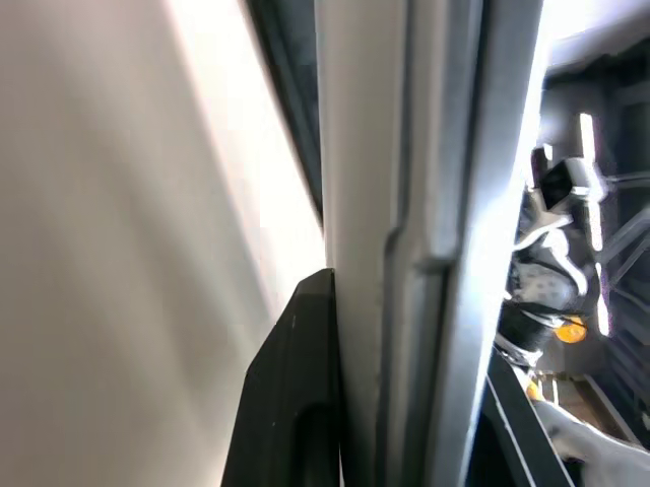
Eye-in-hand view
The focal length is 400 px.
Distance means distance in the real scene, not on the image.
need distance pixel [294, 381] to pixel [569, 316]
40 centimetres
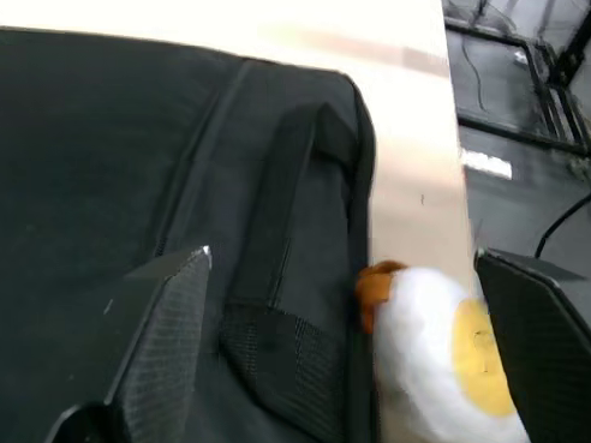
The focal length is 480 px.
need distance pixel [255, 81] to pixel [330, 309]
18 centimetres
